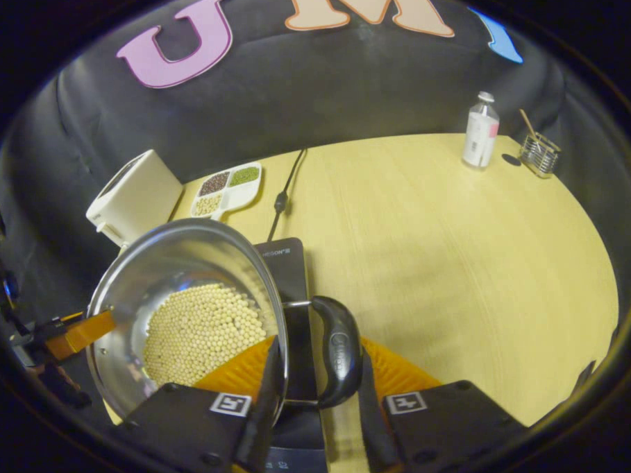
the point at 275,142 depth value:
49 cm.
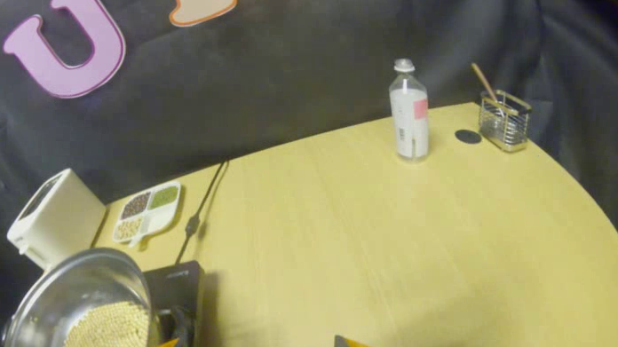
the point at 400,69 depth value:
41 cm.
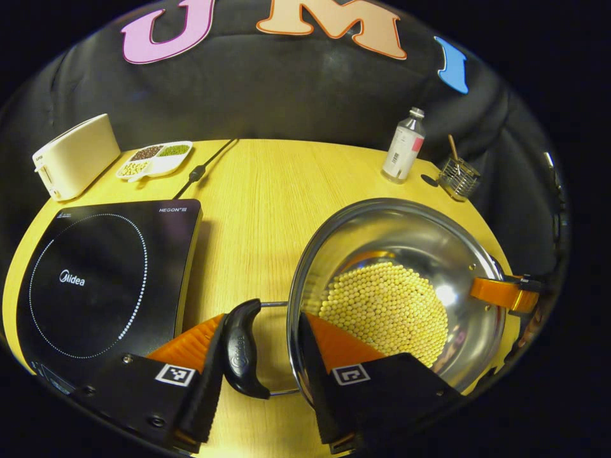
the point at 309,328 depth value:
11 cm.
